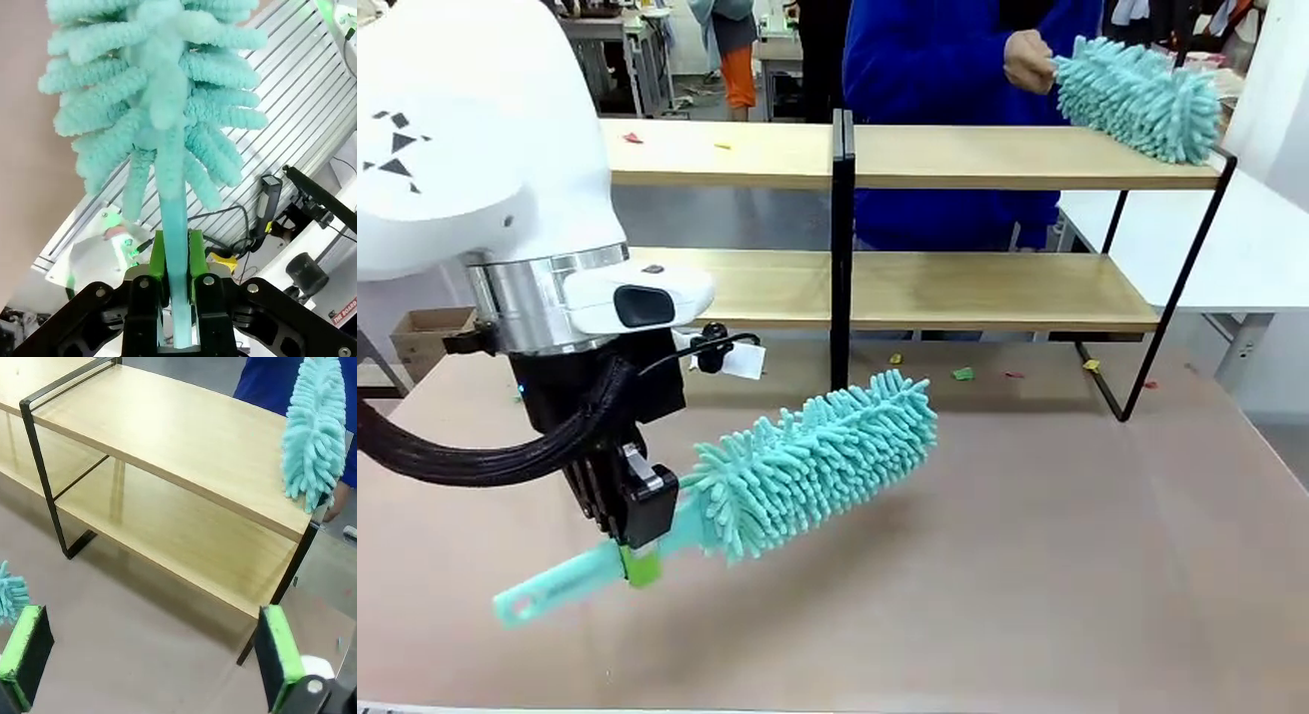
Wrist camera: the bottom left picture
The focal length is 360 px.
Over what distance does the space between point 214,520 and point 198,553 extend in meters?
0.08

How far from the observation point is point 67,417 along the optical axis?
45.9cm

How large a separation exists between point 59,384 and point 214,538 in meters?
0.34

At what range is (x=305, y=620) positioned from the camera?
0.66 metres

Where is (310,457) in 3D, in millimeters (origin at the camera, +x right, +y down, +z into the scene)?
(137, -78, 351)

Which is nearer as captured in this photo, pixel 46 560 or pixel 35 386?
pixel 35 386

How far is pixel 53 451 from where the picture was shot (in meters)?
0.70

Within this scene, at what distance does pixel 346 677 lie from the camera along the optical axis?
134.8 cm

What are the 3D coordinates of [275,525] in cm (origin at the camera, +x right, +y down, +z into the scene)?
(9.9, -1.0, 36.2)

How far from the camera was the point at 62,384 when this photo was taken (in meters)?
0.49

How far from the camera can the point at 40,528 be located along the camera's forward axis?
772 millimetres

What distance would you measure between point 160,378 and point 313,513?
34.1 cm

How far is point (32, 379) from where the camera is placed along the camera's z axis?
21.33 inches

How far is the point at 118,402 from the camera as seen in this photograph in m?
0.49

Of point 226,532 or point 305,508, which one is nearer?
point 305,508

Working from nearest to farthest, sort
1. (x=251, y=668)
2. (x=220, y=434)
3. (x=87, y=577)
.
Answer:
(x=220, y=434), (x=251, y=668), (x=87, y=577)

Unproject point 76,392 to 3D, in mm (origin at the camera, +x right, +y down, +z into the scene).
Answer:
(-151, -217, 504)

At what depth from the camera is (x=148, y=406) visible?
19.04 inches

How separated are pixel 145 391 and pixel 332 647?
1.832ft

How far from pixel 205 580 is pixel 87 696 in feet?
0.91

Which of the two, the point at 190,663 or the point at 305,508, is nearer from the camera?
the point at 305,508

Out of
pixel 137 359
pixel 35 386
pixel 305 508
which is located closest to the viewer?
pixel 305 508

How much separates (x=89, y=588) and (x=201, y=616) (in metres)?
0.22
